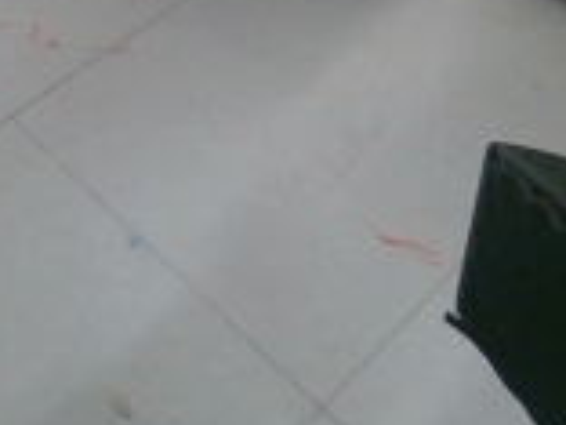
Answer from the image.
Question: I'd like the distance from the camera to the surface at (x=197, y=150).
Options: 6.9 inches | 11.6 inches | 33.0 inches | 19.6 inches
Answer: 6.9 inches

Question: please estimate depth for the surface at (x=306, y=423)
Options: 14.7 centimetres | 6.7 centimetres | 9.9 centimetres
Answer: 14.7 centimetres

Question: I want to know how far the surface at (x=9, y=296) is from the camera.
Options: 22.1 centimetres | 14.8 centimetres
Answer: 14.8 centimetres

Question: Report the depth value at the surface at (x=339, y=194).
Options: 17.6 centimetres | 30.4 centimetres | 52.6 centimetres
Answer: 17.6 centimetres

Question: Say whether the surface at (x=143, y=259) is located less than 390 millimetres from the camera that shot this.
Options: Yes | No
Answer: Yes

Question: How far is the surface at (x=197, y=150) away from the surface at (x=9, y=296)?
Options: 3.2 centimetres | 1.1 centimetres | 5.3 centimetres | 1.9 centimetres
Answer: 5.3 centimetres

